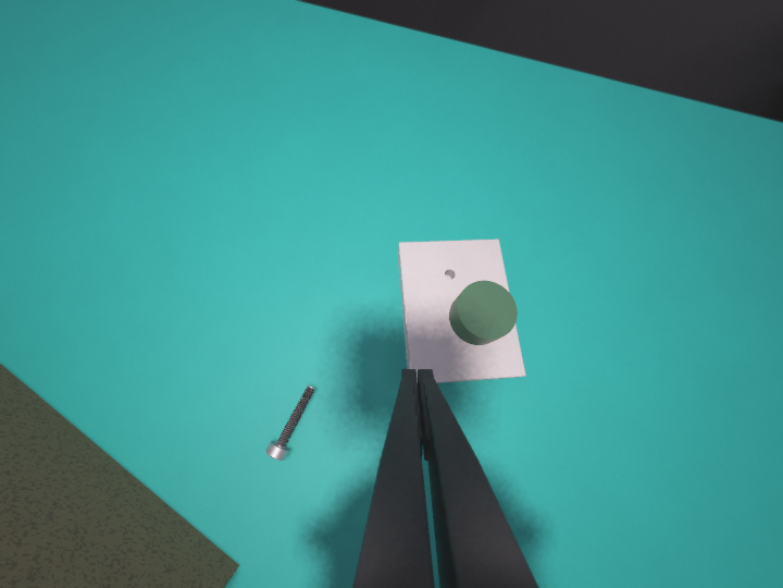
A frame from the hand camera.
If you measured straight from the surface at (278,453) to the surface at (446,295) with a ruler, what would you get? About 12.6 cm.
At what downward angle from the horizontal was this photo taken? About 71 degrees.
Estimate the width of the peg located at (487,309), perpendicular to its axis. About 3.3 cm.
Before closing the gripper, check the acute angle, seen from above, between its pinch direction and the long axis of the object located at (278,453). About 65 degrees.
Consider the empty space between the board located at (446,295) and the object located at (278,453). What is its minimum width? About 5.3 cm.
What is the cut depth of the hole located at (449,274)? About 0.9 cm.
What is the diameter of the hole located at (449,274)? About 0.7 cm.
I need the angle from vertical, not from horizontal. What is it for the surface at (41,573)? About 0 degrees.
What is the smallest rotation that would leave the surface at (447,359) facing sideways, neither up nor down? About 90 degrees.
